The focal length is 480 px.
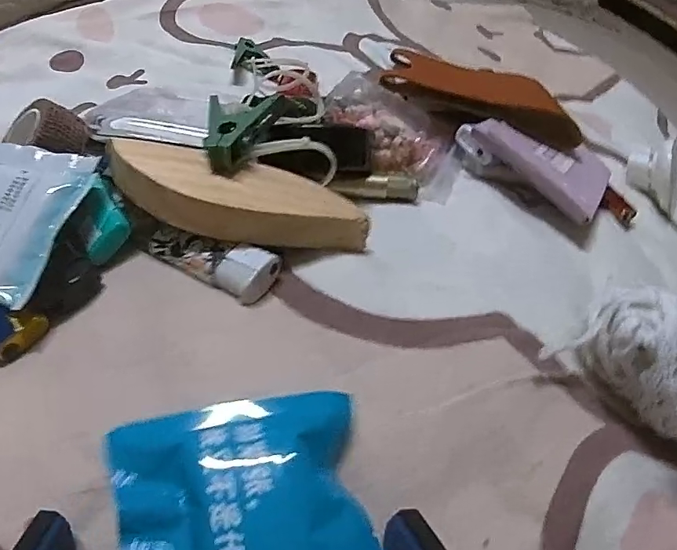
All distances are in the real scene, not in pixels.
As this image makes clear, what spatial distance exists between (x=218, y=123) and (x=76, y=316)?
8.8 cm

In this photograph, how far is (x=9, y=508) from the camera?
0.096 meters

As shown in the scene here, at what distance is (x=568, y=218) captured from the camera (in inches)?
8.72

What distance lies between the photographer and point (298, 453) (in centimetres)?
10.2

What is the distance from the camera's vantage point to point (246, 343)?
0.146 meters

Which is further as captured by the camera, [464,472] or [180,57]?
[180,57]

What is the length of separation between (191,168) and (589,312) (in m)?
0.159

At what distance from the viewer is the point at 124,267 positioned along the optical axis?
16.7 centimetres

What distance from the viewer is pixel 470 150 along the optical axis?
228 mm

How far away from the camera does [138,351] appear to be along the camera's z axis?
0.463ft

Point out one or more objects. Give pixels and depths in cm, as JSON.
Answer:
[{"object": "blue foil packet", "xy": [253, 536], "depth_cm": 8.9}]

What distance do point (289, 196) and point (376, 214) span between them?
0.151 feet

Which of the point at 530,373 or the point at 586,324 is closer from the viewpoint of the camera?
the point at 530,373

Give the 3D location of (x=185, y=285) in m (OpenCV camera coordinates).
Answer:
(-0.052, 0.003, 0.161)

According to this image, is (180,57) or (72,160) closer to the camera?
(72,160)

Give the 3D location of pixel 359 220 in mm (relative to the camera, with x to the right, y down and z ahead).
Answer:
(8, -20, 175)

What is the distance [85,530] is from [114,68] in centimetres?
30.7

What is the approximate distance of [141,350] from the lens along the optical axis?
0.142m
